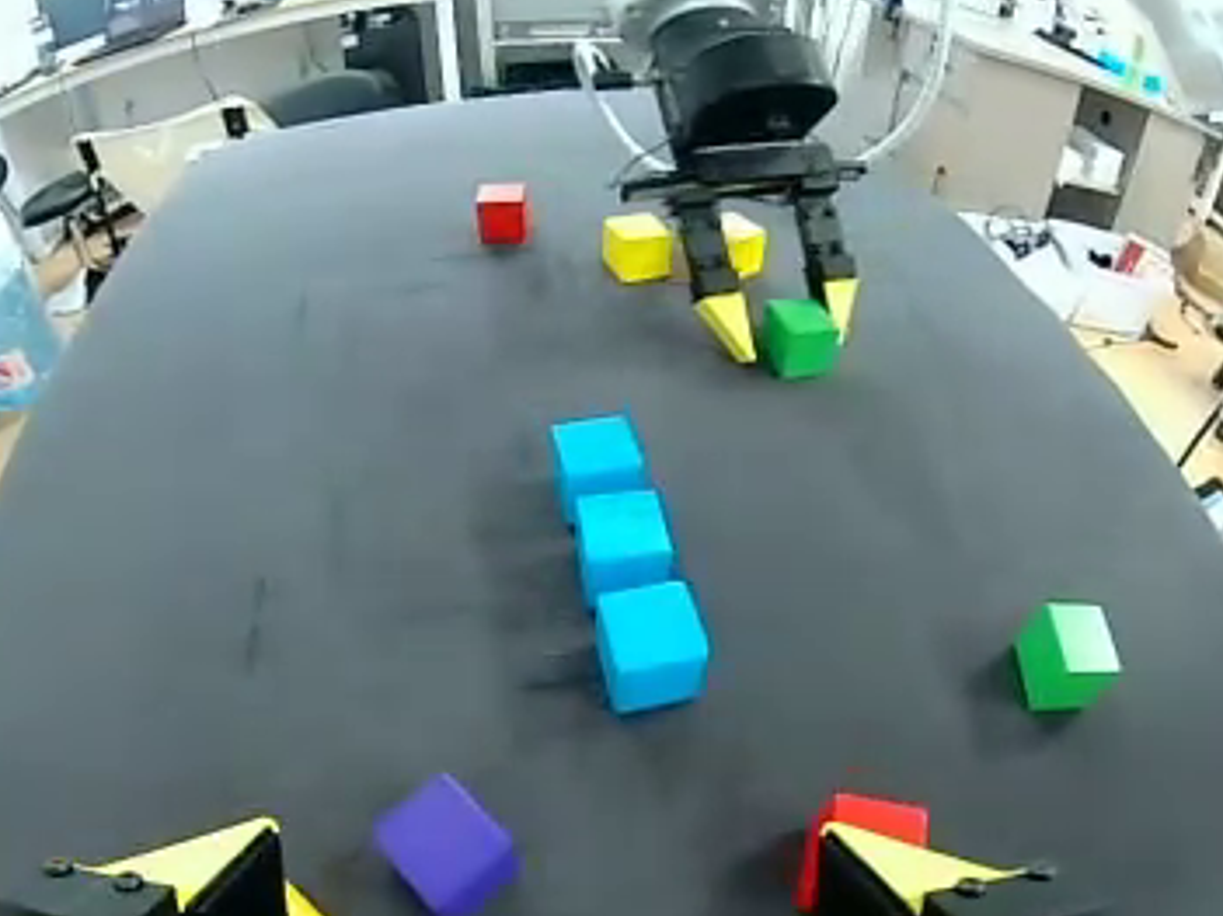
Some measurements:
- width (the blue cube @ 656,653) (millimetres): 35
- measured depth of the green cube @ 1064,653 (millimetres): 217
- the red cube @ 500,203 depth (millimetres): 424
